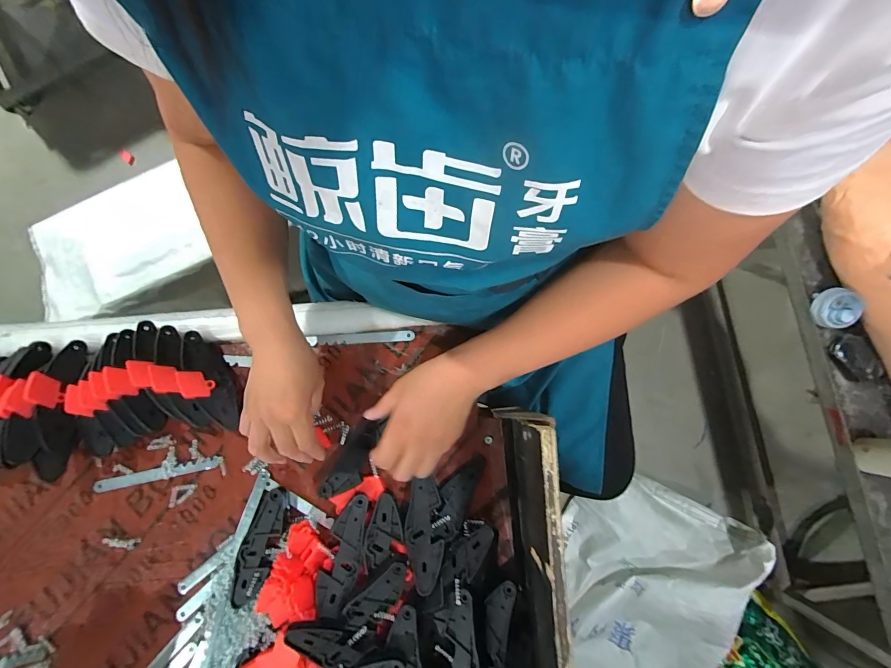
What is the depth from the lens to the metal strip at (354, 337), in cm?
46.3
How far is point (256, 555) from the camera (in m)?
0.413
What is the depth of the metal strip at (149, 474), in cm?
44.4
